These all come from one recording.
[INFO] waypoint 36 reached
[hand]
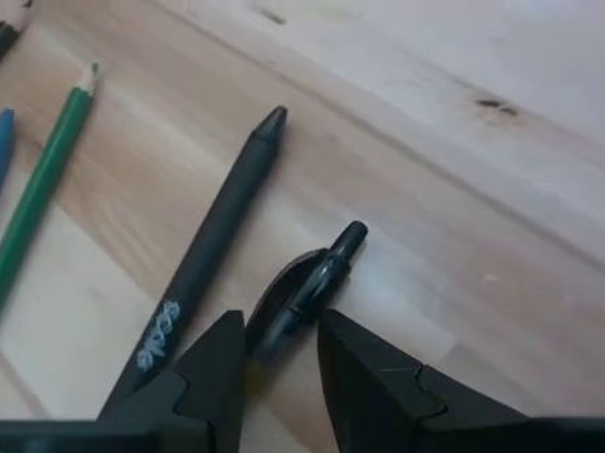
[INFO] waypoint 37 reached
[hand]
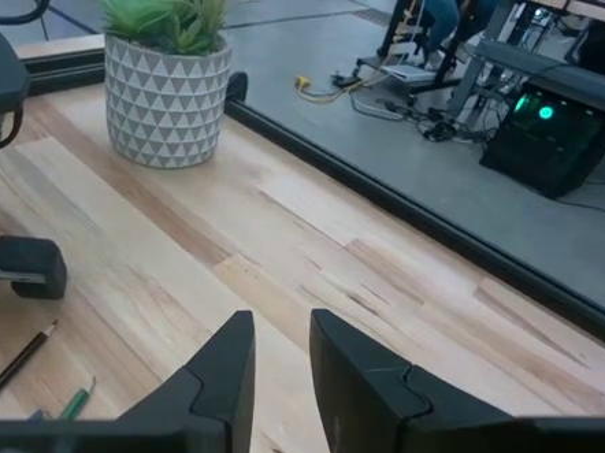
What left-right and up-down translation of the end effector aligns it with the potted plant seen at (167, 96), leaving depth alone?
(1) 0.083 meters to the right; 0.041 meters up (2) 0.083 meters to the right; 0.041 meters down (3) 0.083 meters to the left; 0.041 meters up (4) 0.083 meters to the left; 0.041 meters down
(3) 0.083 meters to the left; 0.041 meters up
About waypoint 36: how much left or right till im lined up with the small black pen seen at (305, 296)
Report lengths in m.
0.006 meters to the right
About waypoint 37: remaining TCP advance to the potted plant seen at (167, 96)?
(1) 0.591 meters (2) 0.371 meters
(2) 0.371 meters
